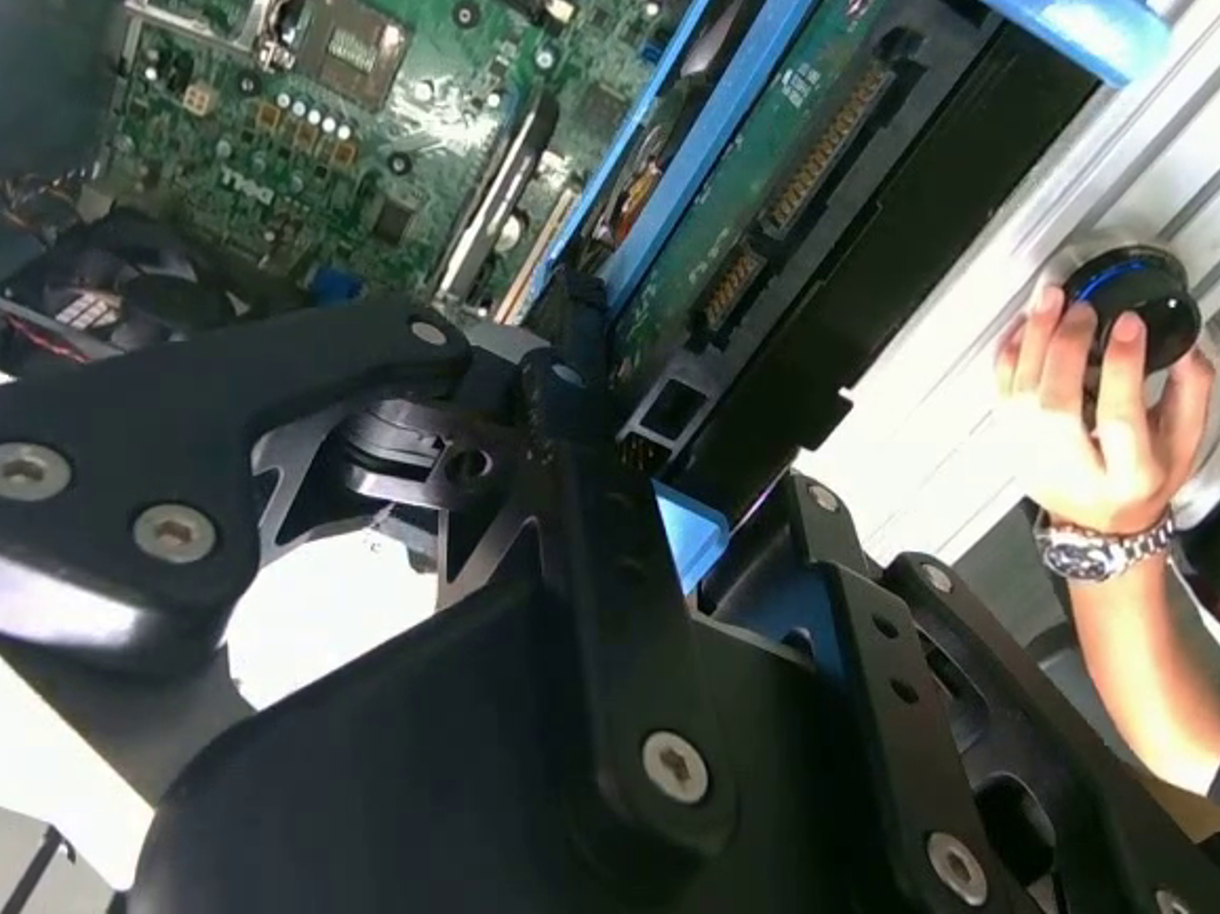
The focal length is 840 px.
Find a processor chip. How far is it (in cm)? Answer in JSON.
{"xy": [352, 51], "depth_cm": 36.8}
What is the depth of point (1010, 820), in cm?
9.4
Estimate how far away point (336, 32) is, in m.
0.36
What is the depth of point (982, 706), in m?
0.10
